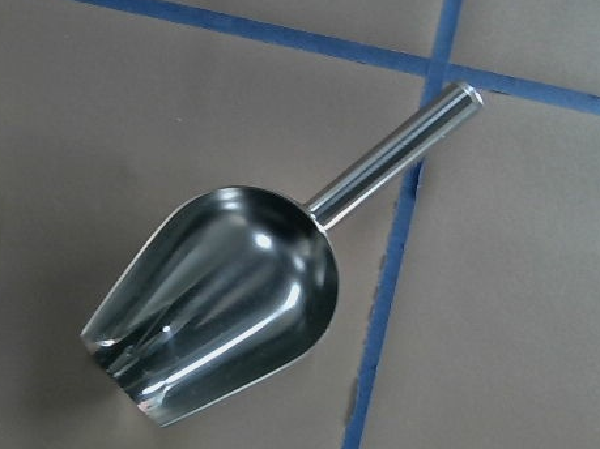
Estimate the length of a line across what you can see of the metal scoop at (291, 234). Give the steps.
True size ≈ 23.1 cm
Endpoints: (124, 388), (455, 85)
Apparent size = √((455 - 124)² + (388 - 85)²) = 449 px
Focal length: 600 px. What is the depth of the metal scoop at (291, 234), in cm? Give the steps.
Depth = focal length × true size / apparent size = 600 × 23.1 / 449 = 30.9 cm
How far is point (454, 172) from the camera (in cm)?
33.7
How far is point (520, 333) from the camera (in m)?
0.345
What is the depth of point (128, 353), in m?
0.325
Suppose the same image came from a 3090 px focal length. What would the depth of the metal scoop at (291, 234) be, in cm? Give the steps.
Depth = focal length × true size / apparent size = 3090 × 23.1 / 449 = 159.0 cm
